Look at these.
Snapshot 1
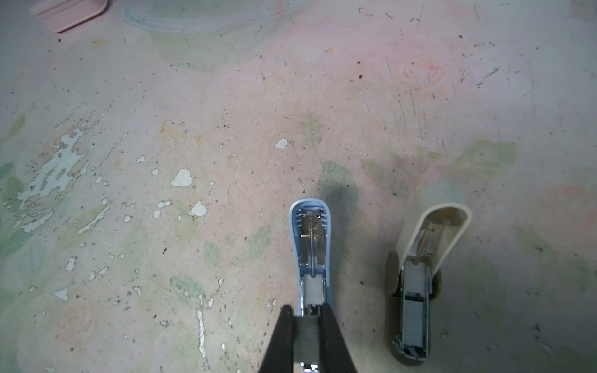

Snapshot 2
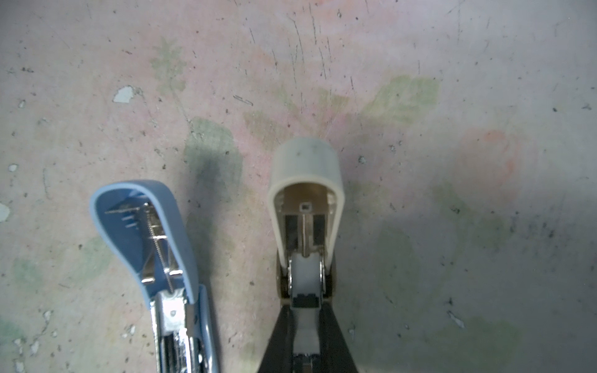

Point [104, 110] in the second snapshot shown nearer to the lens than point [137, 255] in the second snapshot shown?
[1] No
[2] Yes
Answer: [1] No
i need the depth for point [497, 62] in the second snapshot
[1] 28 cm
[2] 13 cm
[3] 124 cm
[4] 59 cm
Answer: [2] 13 cm
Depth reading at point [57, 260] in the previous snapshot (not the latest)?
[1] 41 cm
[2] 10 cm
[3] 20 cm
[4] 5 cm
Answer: [3] 20 cm
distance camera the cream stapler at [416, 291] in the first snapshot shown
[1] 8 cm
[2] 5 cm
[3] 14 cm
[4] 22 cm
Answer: [3] 14 cm
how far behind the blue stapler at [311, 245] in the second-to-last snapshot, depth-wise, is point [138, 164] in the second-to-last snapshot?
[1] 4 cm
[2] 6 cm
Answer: [2] 6 cm
